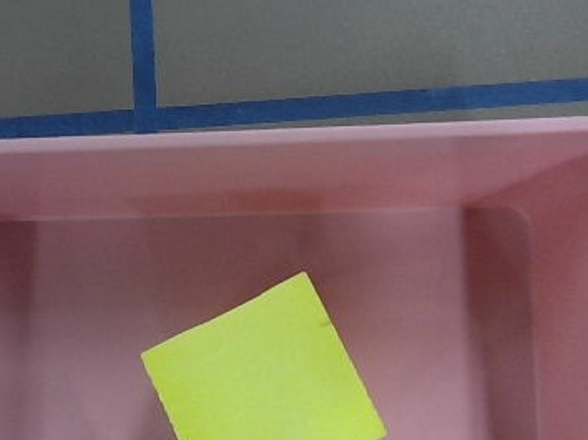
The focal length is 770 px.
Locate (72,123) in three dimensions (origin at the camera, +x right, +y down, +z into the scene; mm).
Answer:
(-96, -42, 329)

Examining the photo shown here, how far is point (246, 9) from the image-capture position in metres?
0.333

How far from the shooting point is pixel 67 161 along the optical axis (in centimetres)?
23.2

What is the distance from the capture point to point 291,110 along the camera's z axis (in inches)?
12.86

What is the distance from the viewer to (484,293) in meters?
0.312

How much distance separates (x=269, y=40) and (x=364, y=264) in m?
0.105

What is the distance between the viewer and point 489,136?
0.218 meters

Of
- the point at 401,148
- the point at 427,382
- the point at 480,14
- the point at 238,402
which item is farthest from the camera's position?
the point at 480,14

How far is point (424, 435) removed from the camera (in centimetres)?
30.6

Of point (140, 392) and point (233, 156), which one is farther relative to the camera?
point (140, 392)

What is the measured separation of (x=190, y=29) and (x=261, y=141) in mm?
135

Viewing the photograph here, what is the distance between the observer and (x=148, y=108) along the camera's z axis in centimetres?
32.9

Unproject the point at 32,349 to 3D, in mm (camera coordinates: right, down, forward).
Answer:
(-109, 54, 314)

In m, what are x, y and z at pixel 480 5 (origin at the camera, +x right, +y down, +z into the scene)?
(0.079, -0.091, 0.330)

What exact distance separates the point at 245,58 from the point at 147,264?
0.320ft

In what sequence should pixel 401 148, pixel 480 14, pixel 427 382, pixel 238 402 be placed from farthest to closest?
1. pixel 480 14
2. pixel 427 382
3. pixel 238 402
4. pixel 401 148

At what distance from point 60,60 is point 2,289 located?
0.335ft

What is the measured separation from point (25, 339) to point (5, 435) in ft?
0.131

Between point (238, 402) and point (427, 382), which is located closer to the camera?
point (238, 402)

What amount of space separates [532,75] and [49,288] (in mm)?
221

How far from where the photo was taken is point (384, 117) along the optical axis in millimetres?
325

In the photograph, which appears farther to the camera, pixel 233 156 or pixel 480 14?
pixel 480 14

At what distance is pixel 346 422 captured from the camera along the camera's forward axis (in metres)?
0.248
